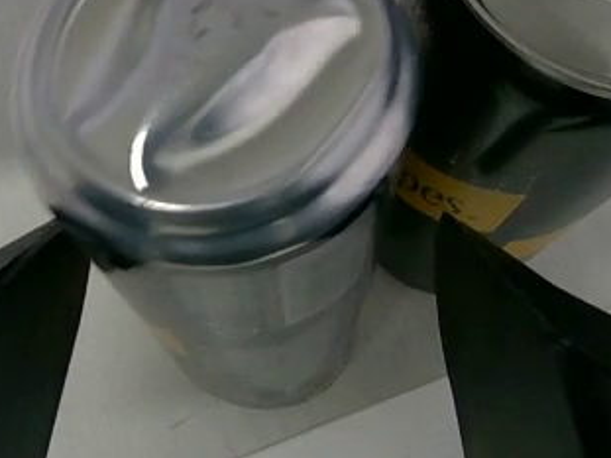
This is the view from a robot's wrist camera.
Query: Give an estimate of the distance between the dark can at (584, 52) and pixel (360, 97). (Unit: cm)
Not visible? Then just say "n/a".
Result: 3.3
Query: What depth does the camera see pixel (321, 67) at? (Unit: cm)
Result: 10.1
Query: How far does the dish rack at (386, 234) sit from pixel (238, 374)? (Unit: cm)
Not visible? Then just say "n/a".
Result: n/a
